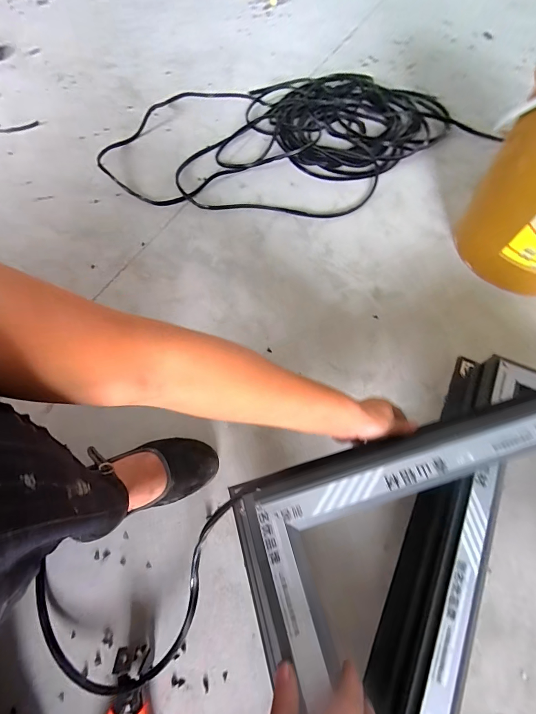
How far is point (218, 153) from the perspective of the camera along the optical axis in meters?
0.856

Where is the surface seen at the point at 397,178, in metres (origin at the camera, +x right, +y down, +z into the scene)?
(0.319, -0.443, 0.792)

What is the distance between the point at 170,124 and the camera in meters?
0.943

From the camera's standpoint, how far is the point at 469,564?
37.5 centimetres

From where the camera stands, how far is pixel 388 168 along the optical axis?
0.806 metres

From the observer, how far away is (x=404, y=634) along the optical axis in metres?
0.383

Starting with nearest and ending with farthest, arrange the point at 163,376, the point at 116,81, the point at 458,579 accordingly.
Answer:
the point at 163,376, the point at 458,579, the point at 116,81

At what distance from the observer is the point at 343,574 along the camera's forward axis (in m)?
0.438

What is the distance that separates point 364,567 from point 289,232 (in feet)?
2.104

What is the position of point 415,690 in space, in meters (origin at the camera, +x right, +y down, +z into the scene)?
(0.155, 0.352, 0.337)

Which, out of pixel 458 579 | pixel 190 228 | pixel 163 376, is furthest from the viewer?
pixel 190 228

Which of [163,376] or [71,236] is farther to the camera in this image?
[71,236]

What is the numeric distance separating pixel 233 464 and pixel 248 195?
0.630 meters

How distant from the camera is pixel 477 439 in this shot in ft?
1.188

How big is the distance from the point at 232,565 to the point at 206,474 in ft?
0.421

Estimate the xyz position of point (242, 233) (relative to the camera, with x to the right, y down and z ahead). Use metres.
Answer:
(-0.059, -0.282, 0.731)

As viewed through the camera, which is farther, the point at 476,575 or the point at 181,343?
the point at 476,575

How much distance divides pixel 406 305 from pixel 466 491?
34.9 cm

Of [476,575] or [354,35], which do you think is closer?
[476,575]

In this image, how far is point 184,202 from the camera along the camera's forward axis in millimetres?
781

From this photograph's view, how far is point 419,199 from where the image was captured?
751 mm

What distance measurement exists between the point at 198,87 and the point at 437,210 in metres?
0.846

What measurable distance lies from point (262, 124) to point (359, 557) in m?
1.026
